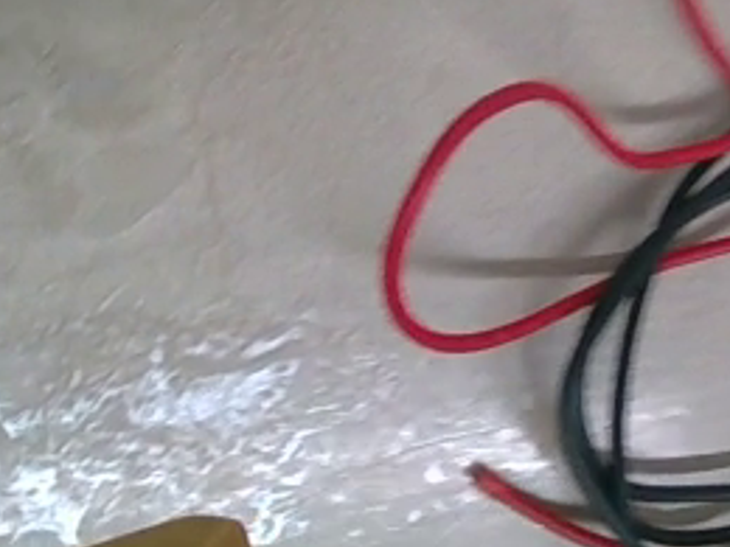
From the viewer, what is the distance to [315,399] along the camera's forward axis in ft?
0.621

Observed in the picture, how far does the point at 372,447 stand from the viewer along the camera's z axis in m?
0.194

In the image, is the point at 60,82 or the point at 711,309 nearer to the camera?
the point at 60,82

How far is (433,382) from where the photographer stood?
7.63 inches

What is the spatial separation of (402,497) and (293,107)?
0.072 m

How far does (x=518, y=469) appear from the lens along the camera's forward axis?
203mm

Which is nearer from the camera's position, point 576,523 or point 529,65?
point 529,65

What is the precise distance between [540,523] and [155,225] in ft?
0.293

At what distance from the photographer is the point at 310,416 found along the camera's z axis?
0.623ft

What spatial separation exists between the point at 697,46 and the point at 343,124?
0.216 feet

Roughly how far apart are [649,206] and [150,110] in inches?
3.48

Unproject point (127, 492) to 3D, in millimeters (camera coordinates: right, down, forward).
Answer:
(-37, 34, 186)

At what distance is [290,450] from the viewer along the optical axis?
0.191 m

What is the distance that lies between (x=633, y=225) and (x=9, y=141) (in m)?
0.104

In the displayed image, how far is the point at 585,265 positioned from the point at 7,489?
3.94 inches

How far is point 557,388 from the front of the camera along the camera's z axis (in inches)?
7.90

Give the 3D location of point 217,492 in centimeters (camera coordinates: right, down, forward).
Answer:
(-2.3, 3.5, 19.0)

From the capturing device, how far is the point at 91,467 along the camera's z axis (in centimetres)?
18.3

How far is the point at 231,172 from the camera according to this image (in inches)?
6.88

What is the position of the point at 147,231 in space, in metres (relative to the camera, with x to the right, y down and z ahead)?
(-0.033, -0.007, 0.174)
